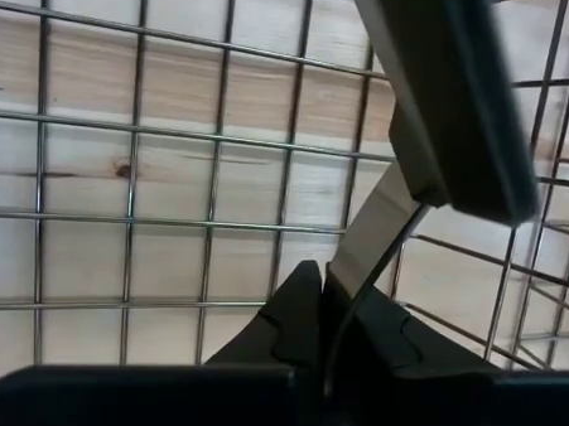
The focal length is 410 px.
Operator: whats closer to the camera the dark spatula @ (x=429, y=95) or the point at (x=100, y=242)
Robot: The closer one is the dark spatula @ (x=429, y=95).
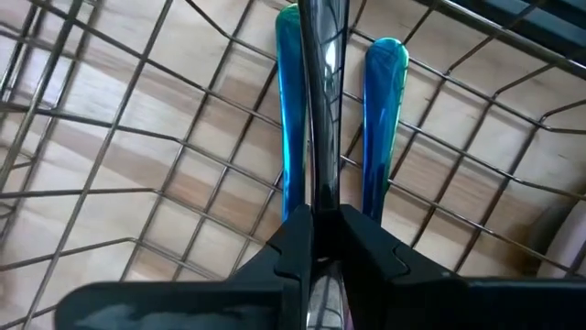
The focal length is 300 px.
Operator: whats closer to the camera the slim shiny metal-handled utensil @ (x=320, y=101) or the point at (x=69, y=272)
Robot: The closer one is the slim shiny metal-handled utensil @ (x=320, y=101).
